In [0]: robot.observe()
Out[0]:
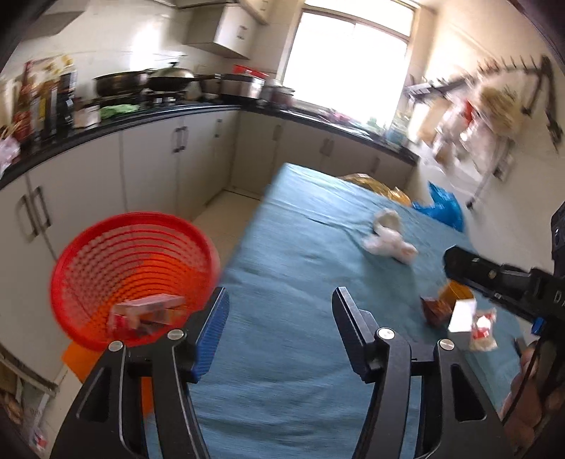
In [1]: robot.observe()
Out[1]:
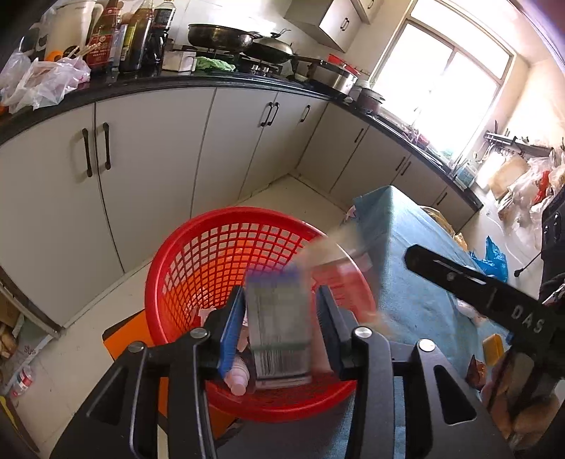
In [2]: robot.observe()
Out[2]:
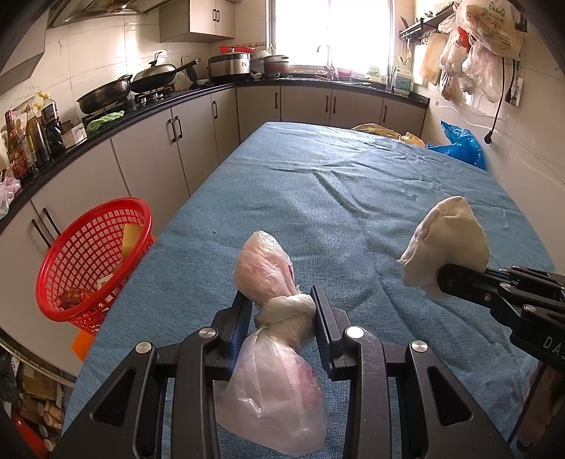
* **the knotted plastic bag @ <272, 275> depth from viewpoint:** 3.9 inches
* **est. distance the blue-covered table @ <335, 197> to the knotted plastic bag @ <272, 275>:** 7.6 inches
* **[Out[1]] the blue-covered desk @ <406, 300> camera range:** 9.3 inches
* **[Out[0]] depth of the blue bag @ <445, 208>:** 32.0 inches
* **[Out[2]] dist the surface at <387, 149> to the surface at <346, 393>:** 18.5 inches
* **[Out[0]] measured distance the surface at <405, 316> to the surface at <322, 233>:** 7.0 inches
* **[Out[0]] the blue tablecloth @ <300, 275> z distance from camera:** 10.0 inches
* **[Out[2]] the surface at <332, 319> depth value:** 3.5 inches
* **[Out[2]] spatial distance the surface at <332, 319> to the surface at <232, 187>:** 9.0 inches
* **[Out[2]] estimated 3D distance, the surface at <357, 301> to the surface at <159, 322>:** 6.1 inches
